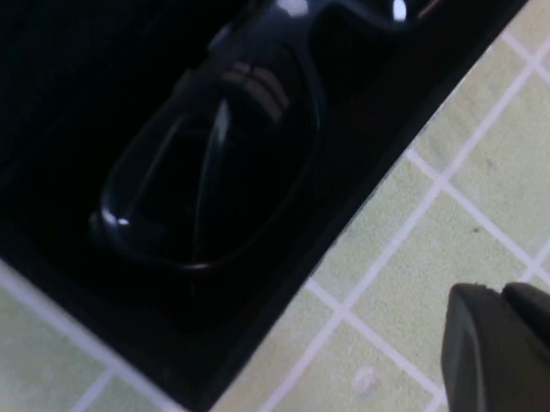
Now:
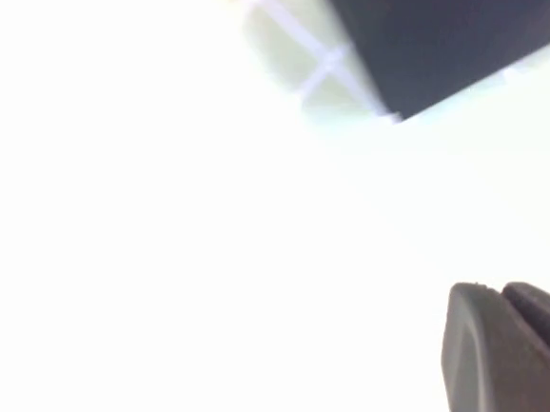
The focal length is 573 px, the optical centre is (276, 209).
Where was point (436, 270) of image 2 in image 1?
out of view
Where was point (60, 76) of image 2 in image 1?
out of view
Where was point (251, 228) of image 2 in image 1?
out of view
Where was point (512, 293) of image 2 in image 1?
on the gripper
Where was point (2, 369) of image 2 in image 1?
out of view
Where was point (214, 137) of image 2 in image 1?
out of view
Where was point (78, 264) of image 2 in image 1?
out of view
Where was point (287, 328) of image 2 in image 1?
out of view
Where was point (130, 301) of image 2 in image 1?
out of view
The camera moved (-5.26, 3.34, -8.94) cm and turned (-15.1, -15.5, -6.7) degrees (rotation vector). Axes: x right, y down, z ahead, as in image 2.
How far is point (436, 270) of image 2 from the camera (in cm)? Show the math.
Match in image 1: out of view, so can't triangulate
Estimated depth ≈ 27.0 cm
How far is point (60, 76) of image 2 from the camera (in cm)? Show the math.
Match in image 1: out of view, so can't triangulate
Estimated depth ≈ 25.9 cm
